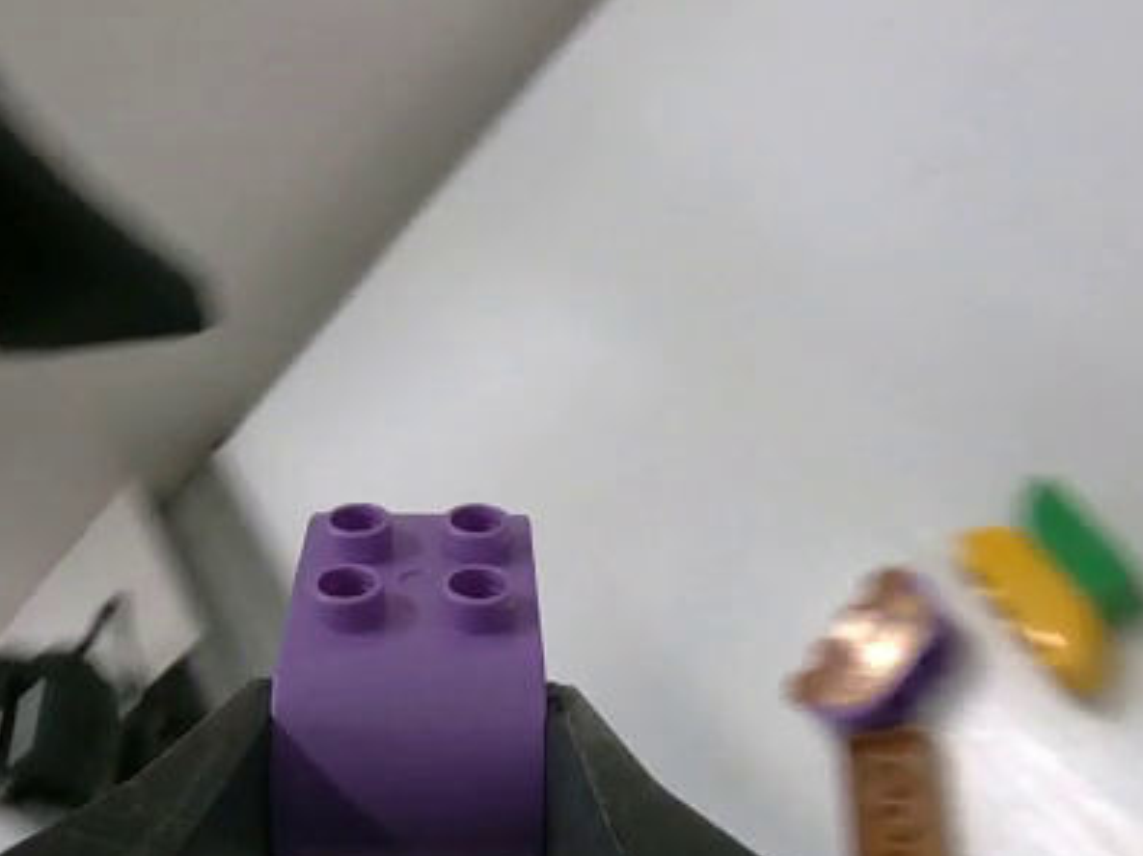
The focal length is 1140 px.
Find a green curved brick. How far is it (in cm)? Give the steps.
Pixel: (1057, 521)
Opposite edges: (1026, 486), (1138, 611)
Size in the image = √((1138 - 1026)² + (611 - 486)²) = 168 px
True size ≈ 5.5 cm
Distance from the camera = focal length × true size / size in the image = 1140 × 5.5 / 168 = 37.3 cm
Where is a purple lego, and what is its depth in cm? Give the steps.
Pixel: (409, 701)
Opposite edges: (273, 704), (542, 704)
Size in the image = 542 - 273 = 269 px
True size ≈ 3.1 cm
Distance from the camera = focal length × true size / size in the image = 1140 × 3.1 / 269 = 13.1 cm
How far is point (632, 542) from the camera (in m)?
0.537
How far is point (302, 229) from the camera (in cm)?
80.0
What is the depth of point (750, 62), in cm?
62.1
